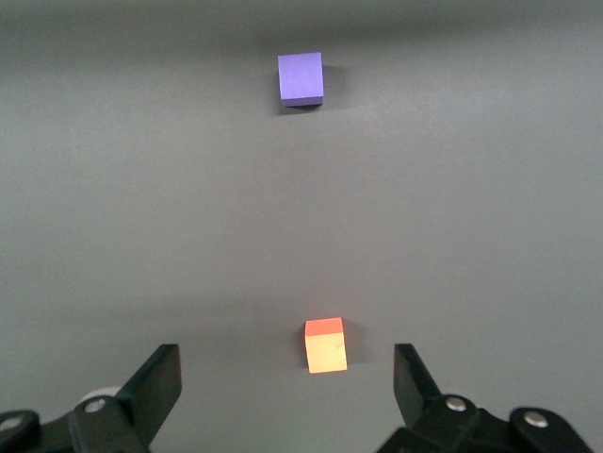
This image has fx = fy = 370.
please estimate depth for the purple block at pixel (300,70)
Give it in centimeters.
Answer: It's 52 centimeters away.
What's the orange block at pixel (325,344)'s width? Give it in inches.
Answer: 2 inches
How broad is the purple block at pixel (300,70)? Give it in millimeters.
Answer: I'd estimate 61 millimeters.
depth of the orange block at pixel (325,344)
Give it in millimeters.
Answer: I'd estimate 568 millimeters.
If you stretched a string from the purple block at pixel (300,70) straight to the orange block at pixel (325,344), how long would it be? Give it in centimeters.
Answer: My estimate is 41 centimeters.
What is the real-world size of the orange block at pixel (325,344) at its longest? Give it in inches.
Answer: I'd put the orange block at pixel (325,344) at 3 inches.
